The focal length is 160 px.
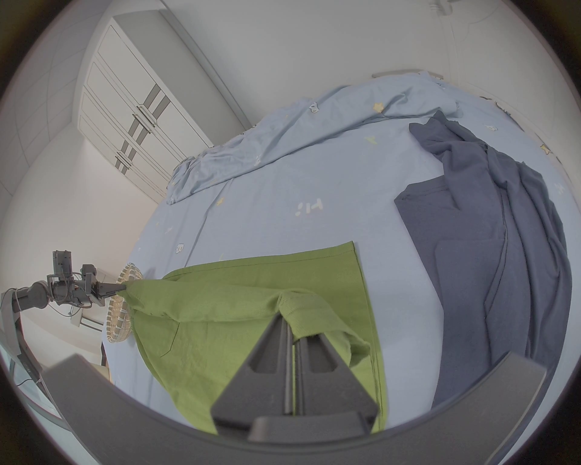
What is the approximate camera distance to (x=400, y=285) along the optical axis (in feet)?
0.483

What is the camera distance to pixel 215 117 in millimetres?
1002

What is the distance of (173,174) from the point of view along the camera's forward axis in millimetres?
867

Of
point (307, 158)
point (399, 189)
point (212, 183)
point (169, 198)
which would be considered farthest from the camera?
point (169, 198)

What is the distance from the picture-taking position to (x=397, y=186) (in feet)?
0.706

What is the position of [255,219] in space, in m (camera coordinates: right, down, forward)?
(-0.073, -0.026, 0.320)

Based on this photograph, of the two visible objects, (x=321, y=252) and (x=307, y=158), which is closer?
(x=321, y=252)

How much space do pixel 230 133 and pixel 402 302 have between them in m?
1.508

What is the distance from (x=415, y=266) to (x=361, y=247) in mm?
70

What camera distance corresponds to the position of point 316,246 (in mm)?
223

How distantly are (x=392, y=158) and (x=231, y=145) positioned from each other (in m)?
0.629

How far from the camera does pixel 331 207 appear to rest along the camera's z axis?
0.824ft

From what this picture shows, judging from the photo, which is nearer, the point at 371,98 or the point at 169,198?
the point at 371,98

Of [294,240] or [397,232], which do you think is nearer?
[397,232]

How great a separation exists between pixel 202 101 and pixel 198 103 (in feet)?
0.210

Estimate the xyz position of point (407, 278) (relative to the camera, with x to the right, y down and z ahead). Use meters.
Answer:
(0.131, 0.051, 0.148)

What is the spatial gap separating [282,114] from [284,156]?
0.272 m

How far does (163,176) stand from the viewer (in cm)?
133.4

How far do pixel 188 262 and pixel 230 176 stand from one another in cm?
32.2

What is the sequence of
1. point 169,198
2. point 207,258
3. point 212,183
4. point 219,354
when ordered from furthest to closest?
point 169,198 > point 212,183 > point 207,258 > point 219,354

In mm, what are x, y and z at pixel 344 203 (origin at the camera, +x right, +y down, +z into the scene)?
(87, -46, 243)

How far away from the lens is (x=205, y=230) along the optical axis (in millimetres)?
396

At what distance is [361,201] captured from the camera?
0.757 feet
